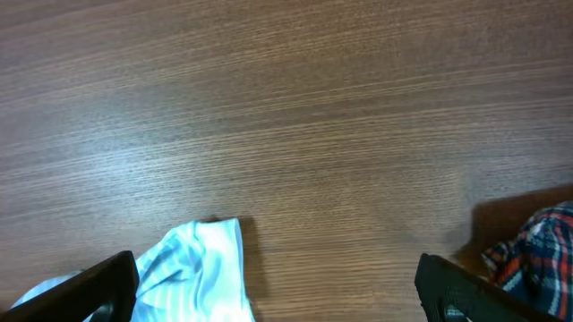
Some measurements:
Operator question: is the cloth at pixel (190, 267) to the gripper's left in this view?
yes
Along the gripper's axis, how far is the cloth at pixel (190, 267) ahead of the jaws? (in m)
Around 0.100 metres forward.
